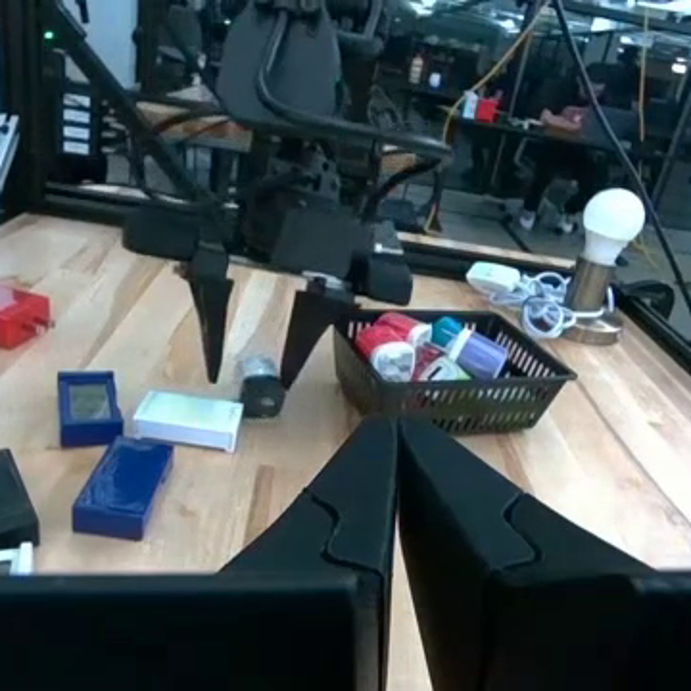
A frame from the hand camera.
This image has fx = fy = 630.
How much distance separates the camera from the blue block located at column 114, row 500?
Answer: 0.306 meters
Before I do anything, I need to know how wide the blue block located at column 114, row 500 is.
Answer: 0.035 meters
